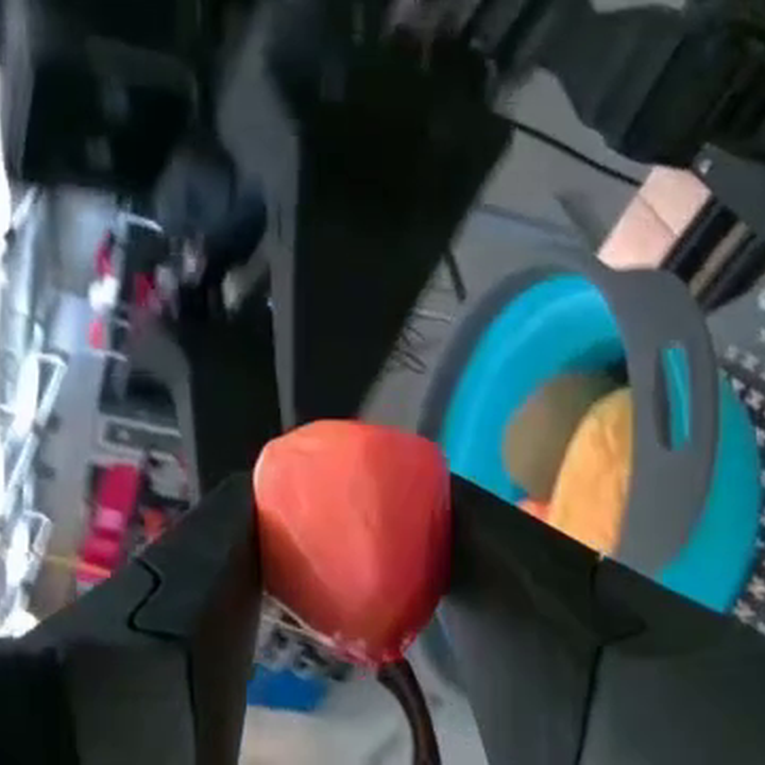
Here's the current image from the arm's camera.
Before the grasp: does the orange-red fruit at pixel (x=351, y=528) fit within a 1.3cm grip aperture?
No
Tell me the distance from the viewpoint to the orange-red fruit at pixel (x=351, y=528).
8.3cm
